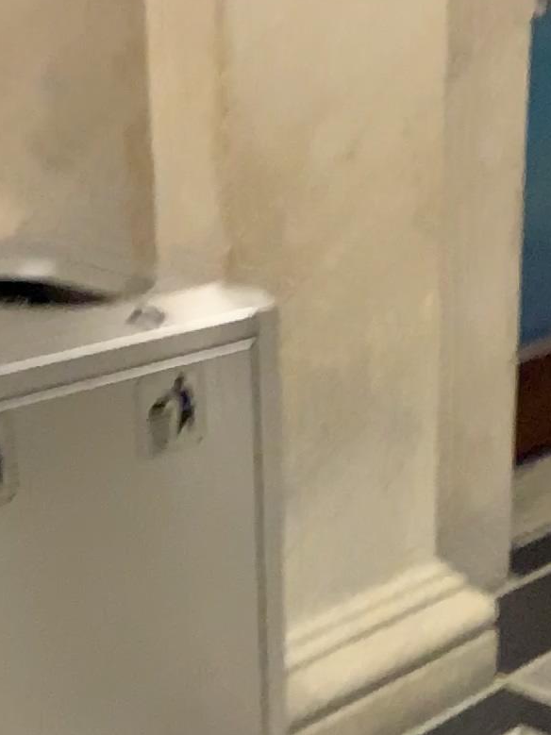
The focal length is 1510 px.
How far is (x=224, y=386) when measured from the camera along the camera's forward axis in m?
1.88

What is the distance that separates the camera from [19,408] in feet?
5.47

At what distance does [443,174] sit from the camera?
3062 millimetres

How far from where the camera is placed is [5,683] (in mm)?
1731

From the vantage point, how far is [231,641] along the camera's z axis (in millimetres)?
1990

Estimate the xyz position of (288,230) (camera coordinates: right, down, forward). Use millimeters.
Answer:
(22, -224, 2499)

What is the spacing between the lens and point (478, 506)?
3.38 meters

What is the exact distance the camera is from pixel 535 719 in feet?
9.50

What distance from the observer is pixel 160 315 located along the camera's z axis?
189 cm

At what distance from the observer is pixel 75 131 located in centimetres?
239
